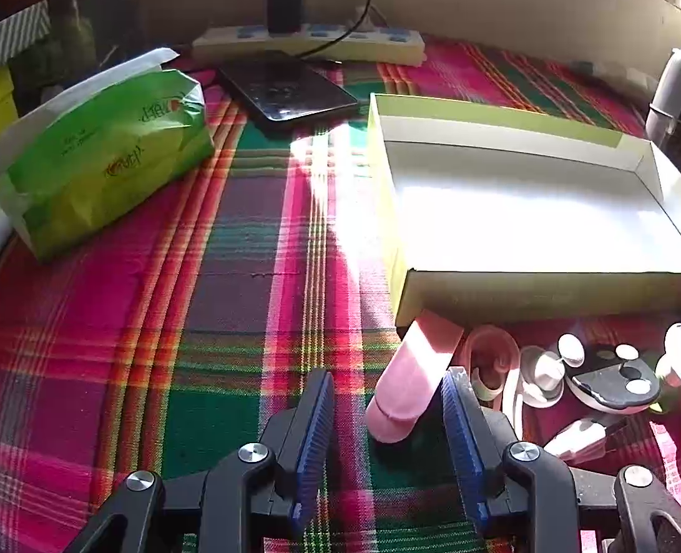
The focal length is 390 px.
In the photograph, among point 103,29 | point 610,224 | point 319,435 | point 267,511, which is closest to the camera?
point 267,511

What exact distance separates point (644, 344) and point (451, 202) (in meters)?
0.134

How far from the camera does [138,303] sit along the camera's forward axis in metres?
0.162

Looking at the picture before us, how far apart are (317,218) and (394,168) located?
6.4 cm

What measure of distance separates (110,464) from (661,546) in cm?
16.8

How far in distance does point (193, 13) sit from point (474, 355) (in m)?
0.551

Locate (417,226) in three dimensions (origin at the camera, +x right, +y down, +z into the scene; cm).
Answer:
(4.0, -2.6, 19.4)

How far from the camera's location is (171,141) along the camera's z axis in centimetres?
19.5

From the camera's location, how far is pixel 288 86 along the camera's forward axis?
0.951 feet

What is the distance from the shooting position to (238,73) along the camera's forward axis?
310 millimetres

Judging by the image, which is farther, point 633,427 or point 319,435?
point 633,427

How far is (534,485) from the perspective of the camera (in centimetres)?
6.2

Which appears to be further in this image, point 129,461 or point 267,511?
point 129,461

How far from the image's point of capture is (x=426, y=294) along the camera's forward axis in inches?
5.58

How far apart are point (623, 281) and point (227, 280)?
0.180 metres

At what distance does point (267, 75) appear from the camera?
30.6cm

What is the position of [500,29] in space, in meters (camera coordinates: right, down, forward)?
(0.223, -0.366, 0.443)

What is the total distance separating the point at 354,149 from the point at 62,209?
0.595ft

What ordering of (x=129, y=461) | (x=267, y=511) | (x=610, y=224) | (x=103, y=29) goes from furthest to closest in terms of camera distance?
(x=103, y=29) > (x=610, y=224) > (x=129, y=461) > (x=267, y=511)

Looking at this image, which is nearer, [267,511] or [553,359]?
[267,511]

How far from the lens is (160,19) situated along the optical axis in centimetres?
41.2

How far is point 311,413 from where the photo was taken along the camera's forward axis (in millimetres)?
96

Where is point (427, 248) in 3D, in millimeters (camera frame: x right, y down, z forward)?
(42, -14, 185)
